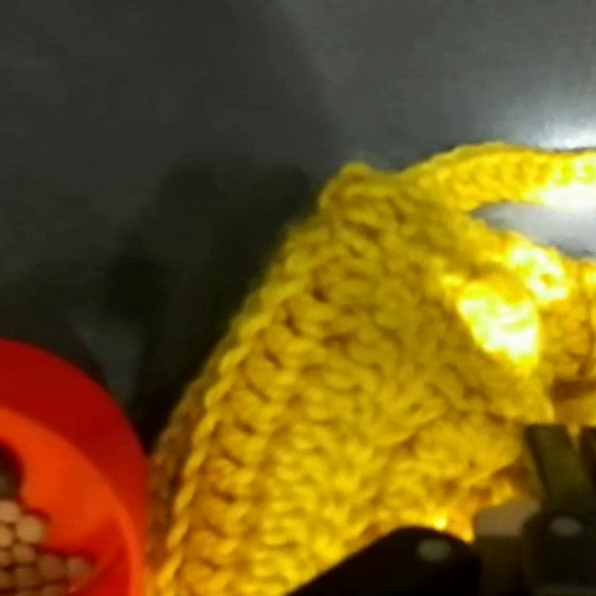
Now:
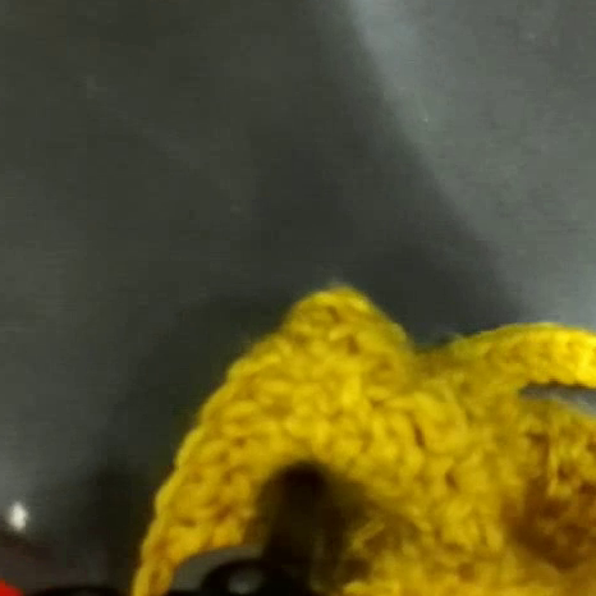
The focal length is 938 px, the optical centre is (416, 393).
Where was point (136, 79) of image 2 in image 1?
out of view
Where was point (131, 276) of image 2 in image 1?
[125, 45]
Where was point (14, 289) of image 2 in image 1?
[13, 49]
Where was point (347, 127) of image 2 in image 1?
out of view
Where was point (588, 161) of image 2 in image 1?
out of view
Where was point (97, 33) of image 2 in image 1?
out of view
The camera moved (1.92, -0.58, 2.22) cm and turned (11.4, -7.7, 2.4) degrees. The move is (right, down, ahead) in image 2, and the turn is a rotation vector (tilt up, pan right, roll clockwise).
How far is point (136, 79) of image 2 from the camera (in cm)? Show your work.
In image 1: out of view, so can't triangulate
Depth by eye: about 16.4 cm
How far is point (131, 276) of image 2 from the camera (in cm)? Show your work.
In image 1: (125, 45)
Lens distortion: small
Corrected for the turn = (125, 45) rotated by (-11.4, 7.7, -2.4) degrees = (260, 261)
Shift in x = 260 - 131 = 129 px
Pixels from centre = 260 - 416 = -156 px
Depth = (focal length * move right - pixels from centre * move ahead) / shift = (938 * 1.92 - (-156) * 2.22) / 129 = (1800.96 - (-346.32)) / 129 = 2147.28 / 129 = 16.6 cm
